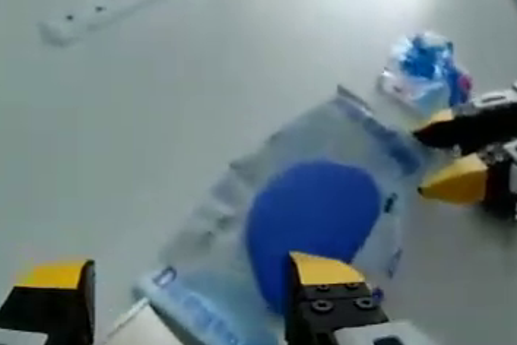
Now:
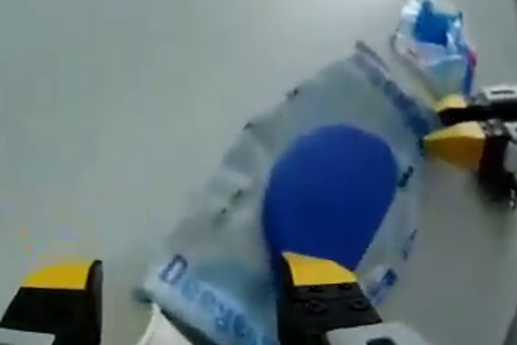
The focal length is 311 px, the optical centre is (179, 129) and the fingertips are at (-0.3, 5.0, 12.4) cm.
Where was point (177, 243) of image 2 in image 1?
[167, 257]
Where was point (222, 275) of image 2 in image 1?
[207, 285]
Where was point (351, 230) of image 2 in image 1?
[333, 249]
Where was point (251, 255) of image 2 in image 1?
[235, 270]
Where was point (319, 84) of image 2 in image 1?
[298, 127]
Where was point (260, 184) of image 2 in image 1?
[244, 212]
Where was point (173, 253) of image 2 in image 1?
[165, 264]
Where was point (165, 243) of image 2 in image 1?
[157, 256]
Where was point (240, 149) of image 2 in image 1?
[225, 184]
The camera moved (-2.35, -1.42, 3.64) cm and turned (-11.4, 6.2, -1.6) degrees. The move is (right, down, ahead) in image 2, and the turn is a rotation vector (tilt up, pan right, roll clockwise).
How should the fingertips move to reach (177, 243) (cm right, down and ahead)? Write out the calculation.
Match in image 1: (167, 257)
Lens distortion: small
Corrected for the turn = (167, 257) rotated by (11.4, -6.2, 1.6) degrees = (132, 189)
Parallax in y = 189 − 243 = -54 px
Pixels from centre = 189 − 129 = 60 px
Depth = (focal length × move down − pixels from centre × move ahead) ÷ parallax = (311 × (-1.42) − 60 × 3.64) ÷ (-54) = (-441.62 − 218.4) ÷ (-54) = -660.02 ÷ (-54) = 12.2 cm
Right of the camera ≈ -0.1 cm
Down from the camera ≈ 4.7 cm
Offset = (right, down, depth) − fingertips = (-0.1, 4.7, 12.2) − (-0.3, 5.0, 12.4) = (0.2, -0.3, -0.2) cm
Between the fingers? yes
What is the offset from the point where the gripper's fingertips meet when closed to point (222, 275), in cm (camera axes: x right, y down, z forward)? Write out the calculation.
Match in image 1: (207, 285)
Lens distortion: large, but it mostly cancels out here
Corrected for the turn = (207, 285) rotated by (11.4, -6.2, 1.6) degrees = (169, 214)
Parallax in y = 214 − 275 = -61 px
Pixels from centre = 214 − 129 = 85 px
Depth = (focal length × move down − pixels from centre × move ahead) ÷ parallax = (311 × (-1.42) − 85 × 3.64) ÷ (-61) = (-441.62 − 309.4) ÷ (-61) = -751.02 ÷ (-61) = 12.3 cm
Right of the camera ≈ 1.9 cm
Down from the camera ≈ 6.3 cm
Offset = (right, down, depth) − fingertips = (1.9, 6.3, 12.3) − (-0.3, 5.0, 12.4) = (2.2, 1.3, -0.1) cm
Between the fingers? maybe
